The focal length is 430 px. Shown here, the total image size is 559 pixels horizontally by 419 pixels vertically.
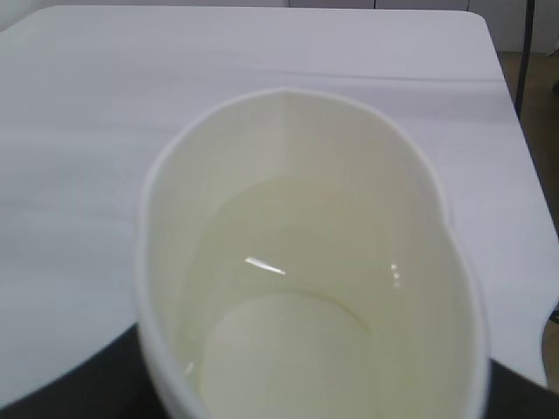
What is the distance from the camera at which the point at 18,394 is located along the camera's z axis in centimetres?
18.8

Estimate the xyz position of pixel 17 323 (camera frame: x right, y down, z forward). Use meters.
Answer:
(-0.131, 0.064, 0.216)

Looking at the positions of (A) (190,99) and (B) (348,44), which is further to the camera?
(B) (348,44)

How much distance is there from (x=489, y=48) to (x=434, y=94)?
0.373 ft

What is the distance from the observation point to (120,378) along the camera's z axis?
7.2 cm

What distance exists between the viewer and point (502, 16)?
1576 millimetres

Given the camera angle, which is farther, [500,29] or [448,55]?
[500,29]

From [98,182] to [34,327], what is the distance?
114 millimetres

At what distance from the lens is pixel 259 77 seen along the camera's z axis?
40.8 centimetres

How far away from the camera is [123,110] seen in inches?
14.74

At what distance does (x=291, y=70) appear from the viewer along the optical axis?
0.416 m

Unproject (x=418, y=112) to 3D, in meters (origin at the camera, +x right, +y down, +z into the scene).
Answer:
(0.112, -0.067, 0.346)

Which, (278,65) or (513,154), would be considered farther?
(278,65)

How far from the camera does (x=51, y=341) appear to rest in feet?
0.677

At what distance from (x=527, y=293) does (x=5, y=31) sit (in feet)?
2.044

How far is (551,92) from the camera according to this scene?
1531 millimetres

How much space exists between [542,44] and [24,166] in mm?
1893
